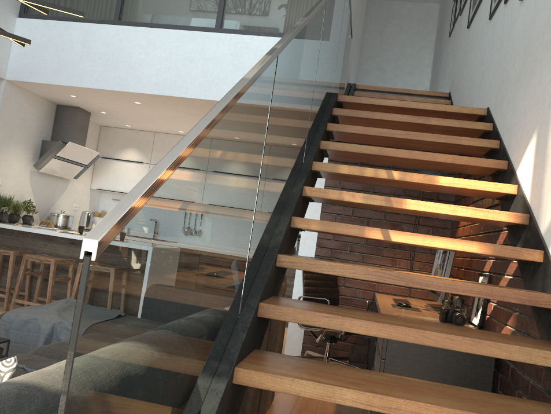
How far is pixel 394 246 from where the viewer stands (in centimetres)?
476

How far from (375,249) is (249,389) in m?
2.54

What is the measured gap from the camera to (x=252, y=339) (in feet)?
5.95

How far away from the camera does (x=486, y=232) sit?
3325mm

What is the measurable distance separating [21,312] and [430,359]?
245 cm

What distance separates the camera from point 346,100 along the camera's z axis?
3896 millimetres

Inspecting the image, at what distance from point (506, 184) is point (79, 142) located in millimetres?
5449

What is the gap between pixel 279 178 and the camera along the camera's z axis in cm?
217

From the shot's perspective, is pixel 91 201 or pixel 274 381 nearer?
pixel 274 381

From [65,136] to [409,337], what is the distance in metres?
5.82

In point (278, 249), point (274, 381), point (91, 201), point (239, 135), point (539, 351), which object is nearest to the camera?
point (239, 135)

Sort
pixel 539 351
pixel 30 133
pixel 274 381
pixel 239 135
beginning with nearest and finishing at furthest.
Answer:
pixel 239 135 → pixel 274 381 → pixel 539 351 → pixel 30 133

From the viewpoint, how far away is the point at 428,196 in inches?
187

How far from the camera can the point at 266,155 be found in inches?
72.7

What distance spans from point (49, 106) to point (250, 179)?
18.4 ft

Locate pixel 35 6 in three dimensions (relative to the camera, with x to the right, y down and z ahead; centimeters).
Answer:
(-141, -118, 301)

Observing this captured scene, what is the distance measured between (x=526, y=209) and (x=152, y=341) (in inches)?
82.4

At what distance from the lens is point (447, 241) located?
7.34ft

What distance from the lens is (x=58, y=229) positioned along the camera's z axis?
580 cm

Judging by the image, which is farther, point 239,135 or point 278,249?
point 278,249

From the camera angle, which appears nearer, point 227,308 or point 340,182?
point 227,308

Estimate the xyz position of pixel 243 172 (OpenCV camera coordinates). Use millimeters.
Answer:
(-96, -105, 1556)

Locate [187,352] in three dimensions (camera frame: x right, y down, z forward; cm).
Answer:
(-21, 35, 125)
